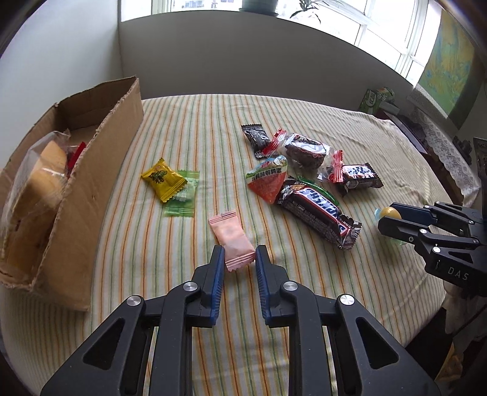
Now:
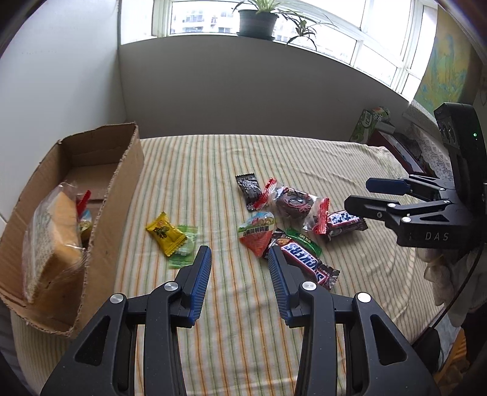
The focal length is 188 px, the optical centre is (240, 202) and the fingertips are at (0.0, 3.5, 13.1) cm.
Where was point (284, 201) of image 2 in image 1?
[295, 147]
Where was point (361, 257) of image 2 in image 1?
[379, 215]
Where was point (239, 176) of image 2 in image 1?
[245, 126]
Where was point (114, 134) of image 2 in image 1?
[113, 90]
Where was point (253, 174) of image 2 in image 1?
[260, 125]
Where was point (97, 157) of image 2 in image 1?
[95, 117]
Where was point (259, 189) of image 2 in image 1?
[267, 138]
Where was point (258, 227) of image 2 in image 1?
[269, 169]
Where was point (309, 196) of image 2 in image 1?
[321, 144]
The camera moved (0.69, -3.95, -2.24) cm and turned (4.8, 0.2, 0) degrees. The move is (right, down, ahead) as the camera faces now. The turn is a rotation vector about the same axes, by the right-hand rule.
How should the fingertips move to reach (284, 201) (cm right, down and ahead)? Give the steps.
In image 1: (295, 147)
Lens distortion: too large to triangulate
Depth by eye ≈ 20.5 cm
Right of the camera = (x − centre x) × depth / focal length = (284 − 240) × 20.5 / 188 = 4.8 cm
Down from the camera = (y − centre y) × depth / focal length = (201 − 202) × 20.5 / 188 = -0.1 cm
Offset = (right, down, depth) − fingertips = (4.8, -0.1, 20.5) − (0.0, 3.5, 13.1) = (4.8, -3.6, 7.4) cm
Between the fingers? no
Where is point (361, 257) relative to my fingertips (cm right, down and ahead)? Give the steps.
In image 1: (379, 215)
Lens distortion: too large to triangulate
Depth by eye ≈ 19.2 cm
Right of the camera ≈ 15.1 cm
Down from the camera ≈ 6.8 cm
Offset = (right, down, depth) − fingertips = (15.1, 6.8, 19.2) − (0.0, 3.5, 13.1) = (15.1, 3.3, 6.1) cm
Between the fingers? no
